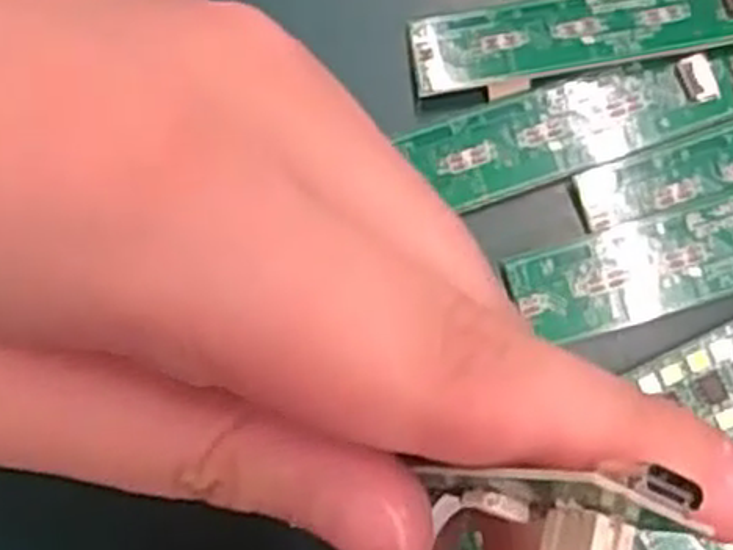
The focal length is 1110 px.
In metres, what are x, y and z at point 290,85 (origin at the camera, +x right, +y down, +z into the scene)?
(-0.008, -0.021, 0.123)

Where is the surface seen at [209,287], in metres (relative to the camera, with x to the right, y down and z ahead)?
(-0.015, 0.001, 0.108)

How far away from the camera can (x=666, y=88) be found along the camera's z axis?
7.83 inches

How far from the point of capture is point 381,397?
0.369ft

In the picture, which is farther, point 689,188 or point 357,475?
point 689,188

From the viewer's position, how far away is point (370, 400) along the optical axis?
0.113 meters

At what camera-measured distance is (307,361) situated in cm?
11.1

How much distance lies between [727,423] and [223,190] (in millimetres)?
114

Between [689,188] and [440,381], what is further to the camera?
[689,188]

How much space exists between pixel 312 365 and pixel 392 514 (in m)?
0.024

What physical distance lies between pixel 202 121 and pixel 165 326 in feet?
0.069

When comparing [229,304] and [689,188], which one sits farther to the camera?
[689,188]

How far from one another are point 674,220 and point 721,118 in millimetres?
21

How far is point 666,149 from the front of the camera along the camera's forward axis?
19.7 centimetres

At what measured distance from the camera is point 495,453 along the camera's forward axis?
0.378 feet

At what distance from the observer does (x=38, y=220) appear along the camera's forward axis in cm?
10.8

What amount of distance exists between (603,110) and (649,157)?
1.2 centimetres

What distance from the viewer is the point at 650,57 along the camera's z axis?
0.650ft

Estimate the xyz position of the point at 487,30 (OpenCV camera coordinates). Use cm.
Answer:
(2.2, -4.5, 20.2)

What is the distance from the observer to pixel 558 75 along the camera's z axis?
198mm
